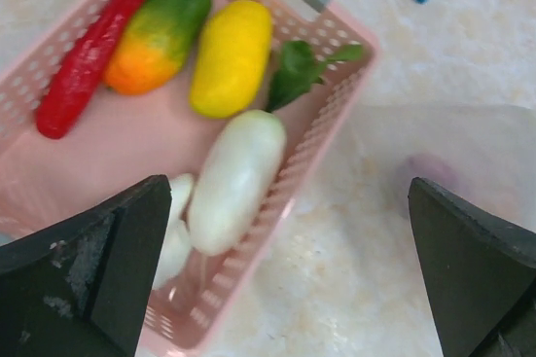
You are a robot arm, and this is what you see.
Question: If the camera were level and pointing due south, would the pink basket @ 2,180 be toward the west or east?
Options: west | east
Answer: east

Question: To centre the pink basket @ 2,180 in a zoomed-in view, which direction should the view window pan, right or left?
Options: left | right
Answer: left

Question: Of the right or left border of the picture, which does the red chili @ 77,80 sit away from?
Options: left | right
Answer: right

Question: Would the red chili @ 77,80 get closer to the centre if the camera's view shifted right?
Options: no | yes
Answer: no

